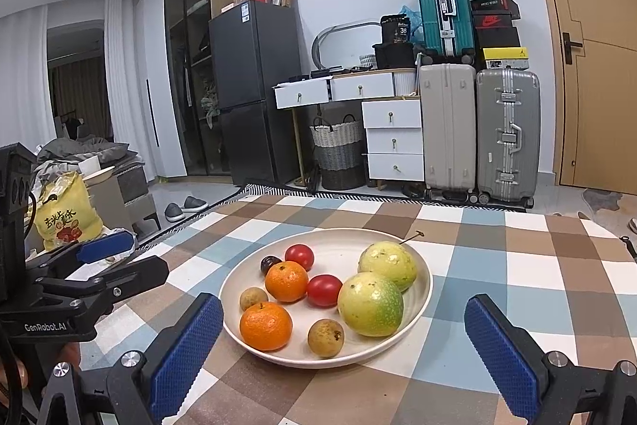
- Which has the larger depth value, the plate near x=336, y=249 or the red tomato near x=323, y=290?
= plate
- Do you know how wide the green-yellow fruit near x=371, y=304 is? Report lengths in mm. Number only.
= 48
- Measure the straight-line distance from the red tomato near x=323, y=290 to the green-yellow fruit near x=371, y=304. Report lengths in mm. Number only.
= 61
- Looking at this photo, what's the depth of the green-yellow fruit near x=371, y=304? Report lengths in mm. Number only.
= 199
